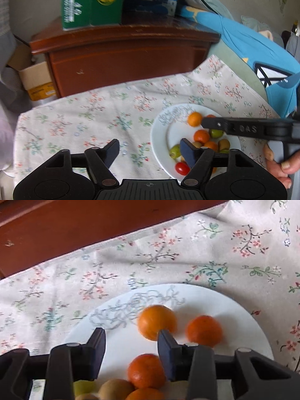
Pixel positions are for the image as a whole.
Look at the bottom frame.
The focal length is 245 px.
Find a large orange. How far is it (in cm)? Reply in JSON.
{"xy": [156, 321], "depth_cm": 19.3}
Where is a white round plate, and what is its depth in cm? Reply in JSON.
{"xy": [235, 317], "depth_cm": 19.9}
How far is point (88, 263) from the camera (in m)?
0.337
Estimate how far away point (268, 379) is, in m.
0.068
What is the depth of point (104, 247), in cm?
35.1
